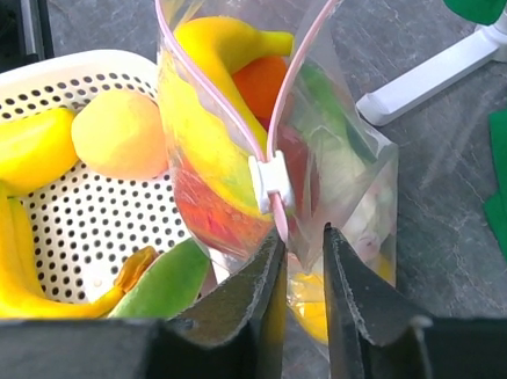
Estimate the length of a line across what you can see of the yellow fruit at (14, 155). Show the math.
Actual size ≈ 6.5 cm
Edges: (5, 123), (26, 194)
Size in pixels = √((26 − 5)² + (194 − 123)²) = 74 px
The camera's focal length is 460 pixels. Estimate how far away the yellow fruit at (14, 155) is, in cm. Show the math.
Depth = focal length × actual size ÷ size in pixels = 460 × 6.5 ÷ 74 = 40.4 cm
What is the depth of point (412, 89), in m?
0.445
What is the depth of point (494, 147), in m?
0.426
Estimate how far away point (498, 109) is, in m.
0.455
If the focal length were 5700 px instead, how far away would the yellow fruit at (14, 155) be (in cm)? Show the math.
Depth = focal length × actual size ÷ size in pixels = 5700 × 6.5 ÷ 74 = 500.7 cm
